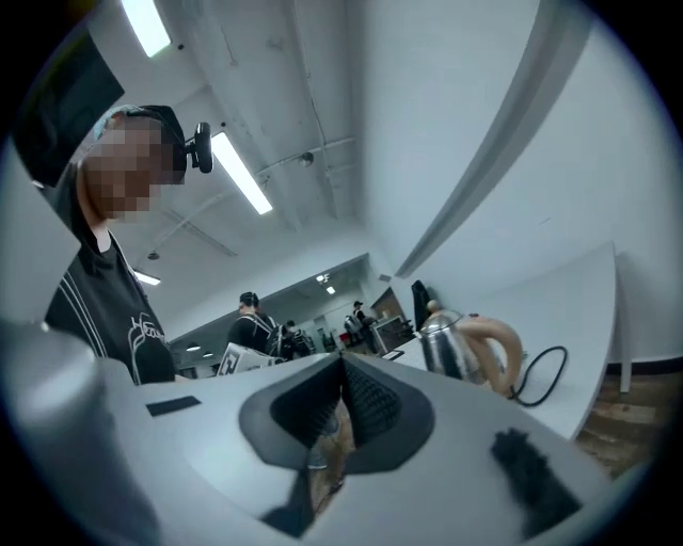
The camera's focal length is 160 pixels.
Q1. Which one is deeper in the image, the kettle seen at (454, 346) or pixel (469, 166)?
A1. Pixel (469, 166).

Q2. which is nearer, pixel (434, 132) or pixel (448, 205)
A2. Pixel (434, 132).

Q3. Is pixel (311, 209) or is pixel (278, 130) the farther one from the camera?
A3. Pixel (311, 209).

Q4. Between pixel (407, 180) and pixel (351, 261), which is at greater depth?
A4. Pixel (351, 261).

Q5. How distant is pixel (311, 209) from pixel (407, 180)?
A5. 213.9 cm.

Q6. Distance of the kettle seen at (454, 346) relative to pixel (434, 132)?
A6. 116.3 cm.

